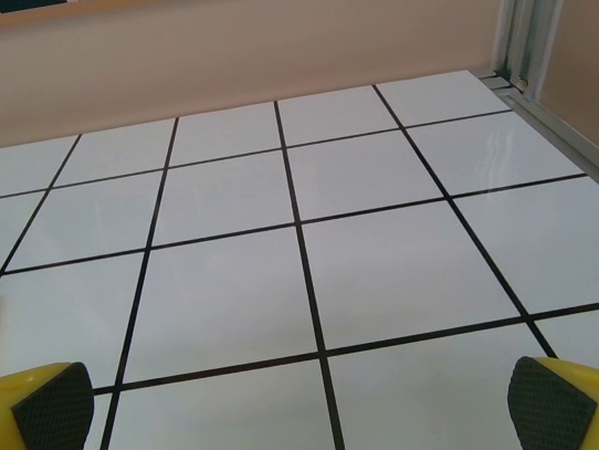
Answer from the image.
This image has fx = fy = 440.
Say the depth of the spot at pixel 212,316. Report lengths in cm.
23.5 cm
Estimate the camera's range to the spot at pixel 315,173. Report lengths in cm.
33.0 cm
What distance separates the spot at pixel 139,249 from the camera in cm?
28.5 cm
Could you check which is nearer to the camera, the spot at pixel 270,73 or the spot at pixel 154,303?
the spot at pixel 154,303
